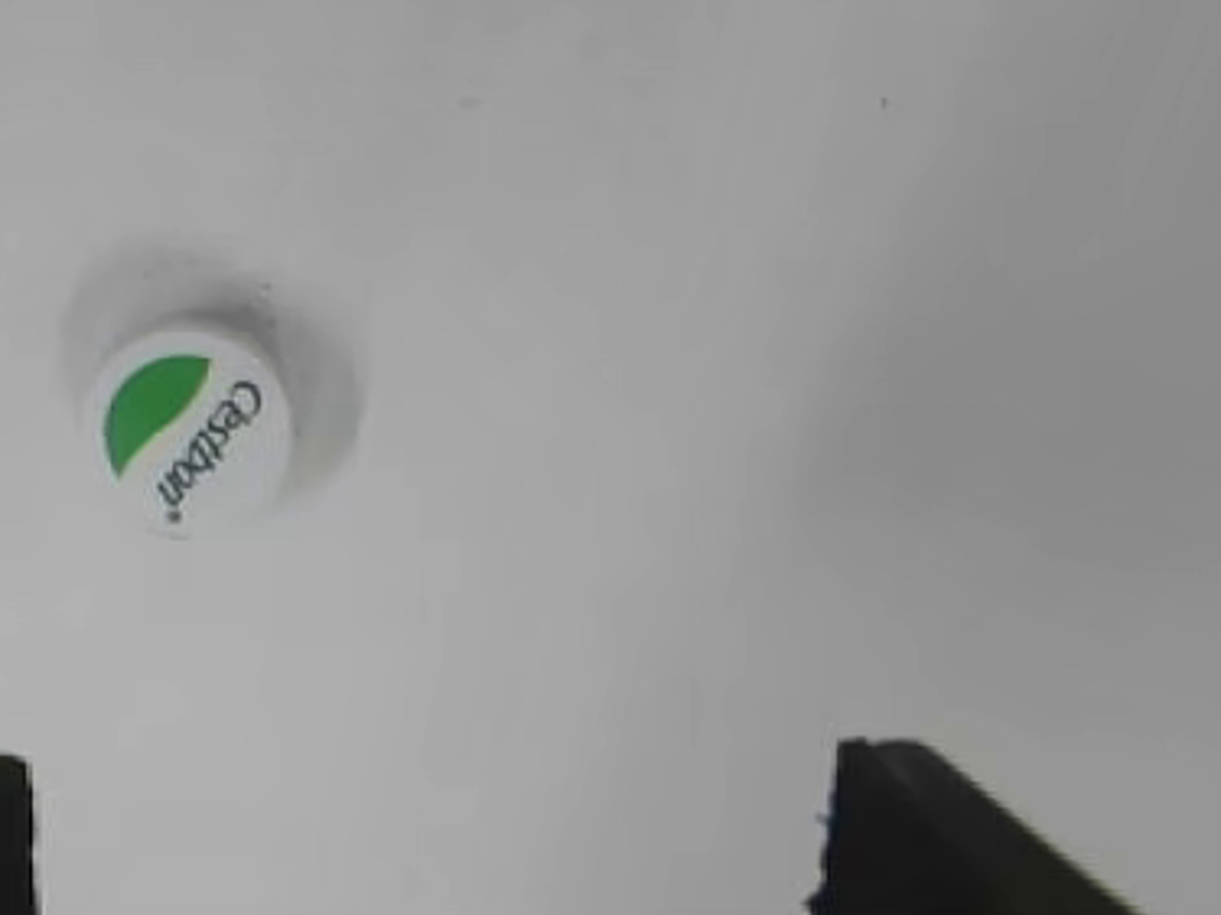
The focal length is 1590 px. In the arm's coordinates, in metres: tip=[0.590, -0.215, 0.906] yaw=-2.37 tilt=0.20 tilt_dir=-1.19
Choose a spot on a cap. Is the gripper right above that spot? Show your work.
Cap: at (193, 434)
Going straight down, the gripper lands at: (360, 502)
Offset right in the picture ≈ -0.024 m
Offset up in the picture ≈ 0.014 m
Picture right, in the arm's axes = (cos(yaw), sin(yaw)) = (cos(-2.37), sin(-2.37)) = (-0.717, -0.697)
Picture up, in the arm's axes = (-sin(yaw), cos(yaw)) = (0.697, -0.717)
Move = offset right × picture right + offset up × picture up = -0.024 × (-0.717, -0.697) + 0.014 × (0.697, -0.717) = (0.027, 0.007) m
New position = tip + move = (0.590, -0.215) + (0.027, 0.007) = (0.617, -0.208) m
Distance to move = √(0.027² + 0.007²) = 0.028 m
Lined up (within 0.02 m)? 0.028 ≥ 0.02, so no
